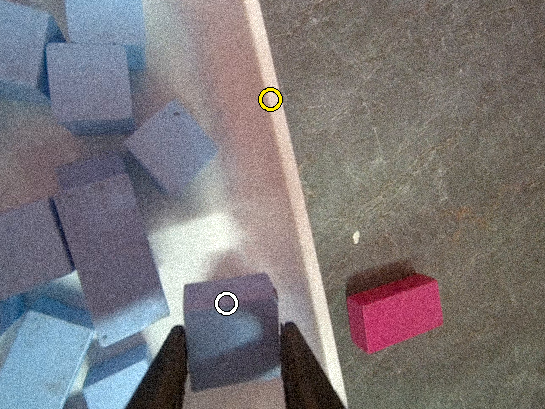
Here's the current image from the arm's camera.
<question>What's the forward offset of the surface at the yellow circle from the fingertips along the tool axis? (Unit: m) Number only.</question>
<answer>0.041</answer>
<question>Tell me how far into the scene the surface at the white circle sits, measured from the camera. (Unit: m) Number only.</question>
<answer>0.088</answer>
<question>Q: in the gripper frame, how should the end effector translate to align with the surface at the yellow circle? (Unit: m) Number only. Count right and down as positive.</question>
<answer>(0.013, -0.065)</answer>
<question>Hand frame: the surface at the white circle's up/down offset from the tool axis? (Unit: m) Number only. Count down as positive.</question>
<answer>-0.016</answer>
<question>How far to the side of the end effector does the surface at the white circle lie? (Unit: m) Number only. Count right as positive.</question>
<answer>-0.002</answer>
